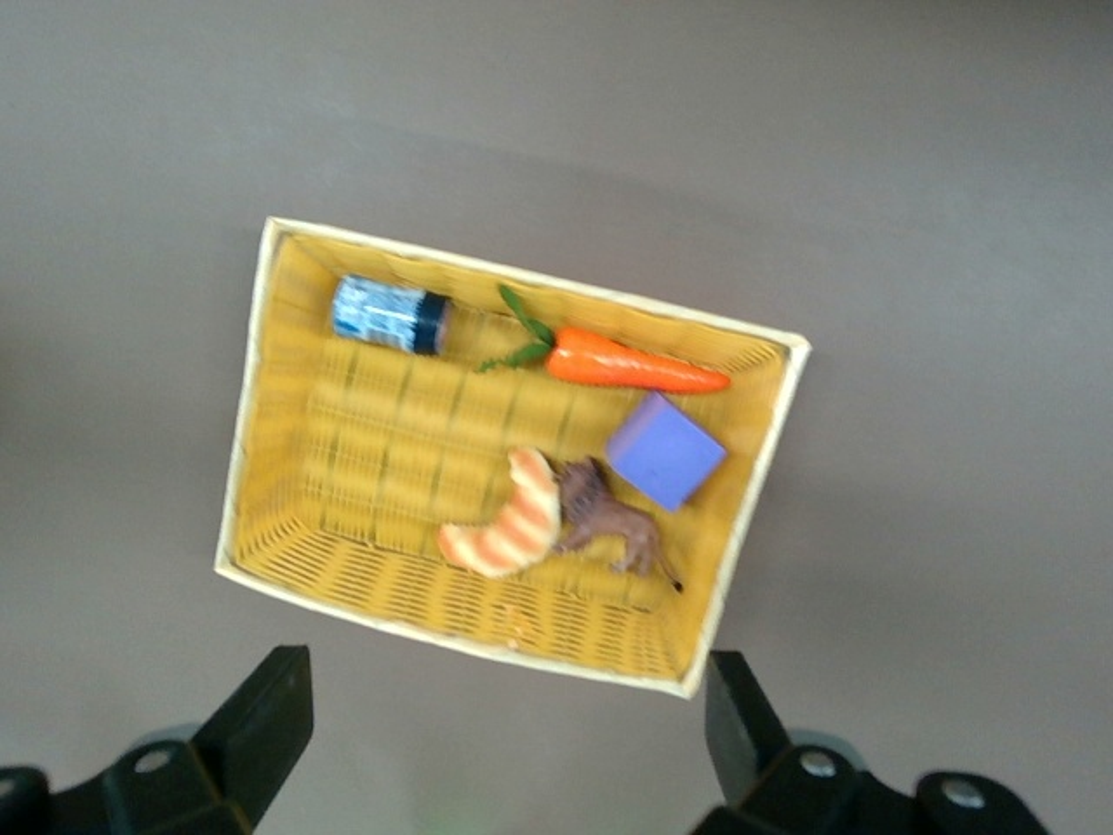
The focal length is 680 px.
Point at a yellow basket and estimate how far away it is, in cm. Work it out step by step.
Pixel: (369, 444)
Edge pixels: (240, 403), (749, 520)
Size in pixels = √((749 − 240)² + (520 − 403)²) = 522 px
Physical size ≈ 38.9 cm
Depth = focal length × physical size / size in pixels = 680 × 38.9 / 522 = 50.7 cm
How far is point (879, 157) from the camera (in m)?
0.51
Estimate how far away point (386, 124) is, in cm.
52.1
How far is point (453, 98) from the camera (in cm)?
51.6
